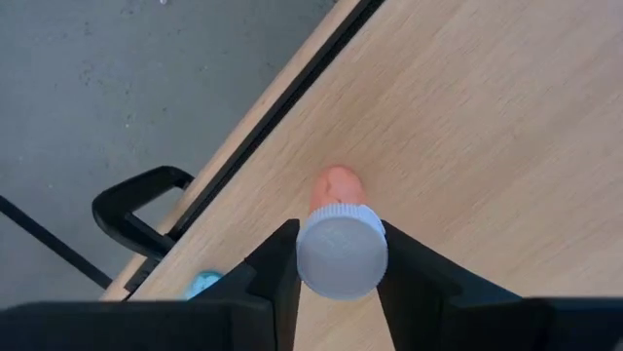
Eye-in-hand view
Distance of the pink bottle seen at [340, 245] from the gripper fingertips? The distance separating the pink bottle seen at [340, 245] from the fingertips is 2.8 cm.
